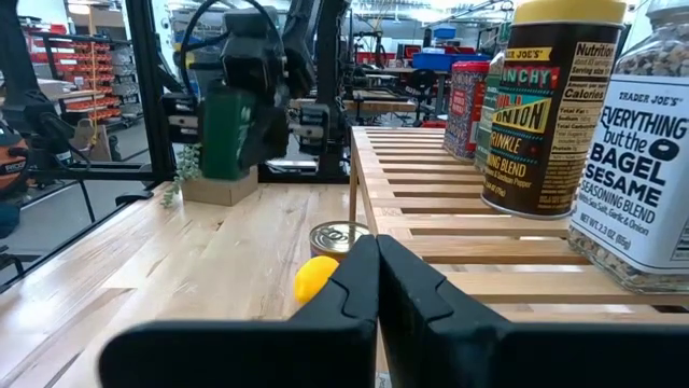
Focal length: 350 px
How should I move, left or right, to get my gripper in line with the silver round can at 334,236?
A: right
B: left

B

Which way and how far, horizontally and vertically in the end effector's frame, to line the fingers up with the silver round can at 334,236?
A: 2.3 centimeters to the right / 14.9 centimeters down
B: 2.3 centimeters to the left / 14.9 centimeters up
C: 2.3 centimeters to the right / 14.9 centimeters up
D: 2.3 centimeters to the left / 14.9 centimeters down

D

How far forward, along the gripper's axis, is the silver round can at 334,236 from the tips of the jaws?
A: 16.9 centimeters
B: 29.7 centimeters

B

